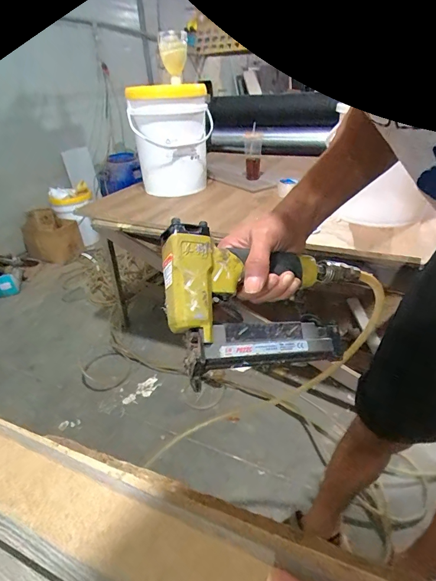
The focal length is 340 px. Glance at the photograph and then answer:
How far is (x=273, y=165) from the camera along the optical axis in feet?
5.689

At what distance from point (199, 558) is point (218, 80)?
9.099ft

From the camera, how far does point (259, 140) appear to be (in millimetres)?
1456

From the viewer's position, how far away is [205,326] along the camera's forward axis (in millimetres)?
299

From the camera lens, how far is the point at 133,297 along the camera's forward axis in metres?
1.797

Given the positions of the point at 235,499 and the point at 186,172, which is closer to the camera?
the point at 235,499

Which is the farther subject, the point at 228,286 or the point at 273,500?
the point at 273,500

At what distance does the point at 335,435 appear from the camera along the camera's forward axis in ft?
3.860

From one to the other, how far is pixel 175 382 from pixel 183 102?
1.085 metres

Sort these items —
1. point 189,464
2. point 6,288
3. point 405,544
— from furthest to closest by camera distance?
1. point 6,288
2. point 189,464
3. point 405,544

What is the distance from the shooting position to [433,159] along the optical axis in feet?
0.792

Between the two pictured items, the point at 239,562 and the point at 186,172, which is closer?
the point at 239,562

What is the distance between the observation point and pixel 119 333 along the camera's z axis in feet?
5.582

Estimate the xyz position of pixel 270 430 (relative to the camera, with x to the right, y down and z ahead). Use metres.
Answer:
(0.177, 0.468, 1.140)

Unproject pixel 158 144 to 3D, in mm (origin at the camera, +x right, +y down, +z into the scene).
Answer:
(-218, -536, 1253)

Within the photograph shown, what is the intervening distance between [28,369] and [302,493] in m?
1.171

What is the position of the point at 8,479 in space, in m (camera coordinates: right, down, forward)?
(-0.116, 0.105, 0.189)

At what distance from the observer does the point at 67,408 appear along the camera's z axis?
4.412 feet

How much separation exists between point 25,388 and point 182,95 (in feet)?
4.329

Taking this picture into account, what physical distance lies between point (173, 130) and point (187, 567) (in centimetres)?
134.3

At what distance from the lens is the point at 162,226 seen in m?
1.186

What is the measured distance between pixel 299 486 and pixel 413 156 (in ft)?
3.301

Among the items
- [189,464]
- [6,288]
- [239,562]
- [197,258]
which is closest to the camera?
[239,562]
